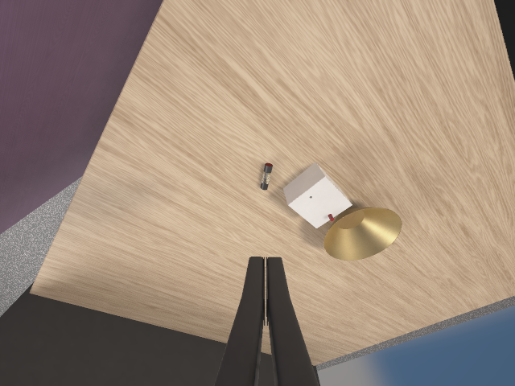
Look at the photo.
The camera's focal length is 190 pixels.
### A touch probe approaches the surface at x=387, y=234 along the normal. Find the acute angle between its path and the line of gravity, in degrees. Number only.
51

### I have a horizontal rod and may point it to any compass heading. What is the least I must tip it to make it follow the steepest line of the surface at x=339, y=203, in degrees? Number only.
0

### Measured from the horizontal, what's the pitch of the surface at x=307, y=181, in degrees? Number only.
90

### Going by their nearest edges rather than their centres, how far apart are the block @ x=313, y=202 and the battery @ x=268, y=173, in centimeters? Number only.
3

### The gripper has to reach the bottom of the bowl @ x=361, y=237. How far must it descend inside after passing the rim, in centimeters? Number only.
5

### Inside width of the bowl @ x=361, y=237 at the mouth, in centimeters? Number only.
15

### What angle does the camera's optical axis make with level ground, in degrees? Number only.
55

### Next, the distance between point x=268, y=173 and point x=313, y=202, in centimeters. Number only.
9

